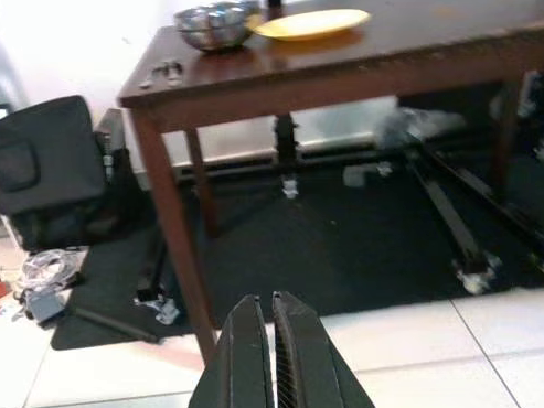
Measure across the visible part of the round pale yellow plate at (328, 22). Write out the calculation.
True size ≈ 21.1 cm
Opposite edges: (260, 34), (370, 16)
Size in pixels = √((370 − 260)² + (34 − 16)²) = 111 px
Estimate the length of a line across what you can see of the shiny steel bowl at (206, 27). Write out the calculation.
True size ≈ 12.2 cm
Opposite edges: (178, 32), (246, 21)
Size in pixels = √((246 − 178)² + (32 − 21)²) = 69 px
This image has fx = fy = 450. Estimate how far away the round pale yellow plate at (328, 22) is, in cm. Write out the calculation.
Depth = focal length × true size ÷ size in pixels = 450 × 21.1 ÷ 111 = 85.5 cm
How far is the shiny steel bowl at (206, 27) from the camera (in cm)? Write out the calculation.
Depth = focal length × true size ÷ size in pixels = 450 × 12.2 ÷ 69 = 79.6 cm
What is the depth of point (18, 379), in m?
1.102
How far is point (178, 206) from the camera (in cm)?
78.8
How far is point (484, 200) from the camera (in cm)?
120.9
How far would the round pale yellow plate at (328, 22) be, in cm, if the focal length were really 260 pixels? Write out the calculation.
Depth = focal length × true size ÷ size in pixels = 260 × 21.1 ÷ 111 = 49.4 cm
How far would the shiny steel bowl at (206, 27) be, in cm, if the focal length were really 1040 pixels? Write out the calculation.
Depth = focal length × true size ÷ size in pixels = 1040 × 12.2 ÷ 69 = 183.9 cm
